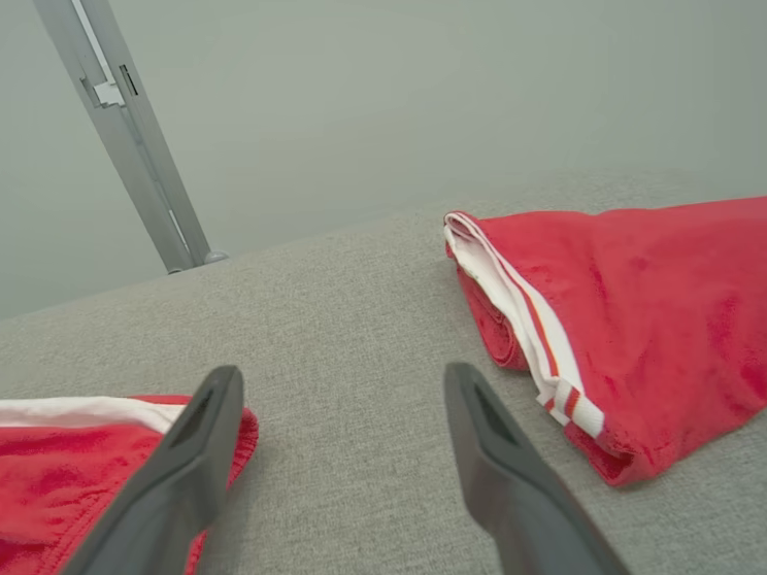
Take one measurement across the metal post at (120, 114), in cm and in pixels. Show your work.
Real span ~ 7.1 cm
Endpoints: (95, 126), (148, 101)
Apparent span = sqrt((148 - 95)**2 + (126 - 101)**2) = 59 px
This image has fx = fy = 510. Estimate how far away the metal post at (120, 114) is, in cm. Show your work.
Distance = focal length * real span / apparent span = 510 * 7.1 / 59 = 61.4 cm
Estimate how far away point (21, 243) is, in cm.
67.0
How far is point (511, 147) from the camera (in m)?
0.667
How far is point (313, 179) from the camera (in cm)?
67.0
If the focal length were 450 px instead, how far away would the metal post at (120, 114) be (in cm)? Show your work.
Distance = focal length * real span / apparent span = 450 * 7.1 / 59 = 54.2 cm
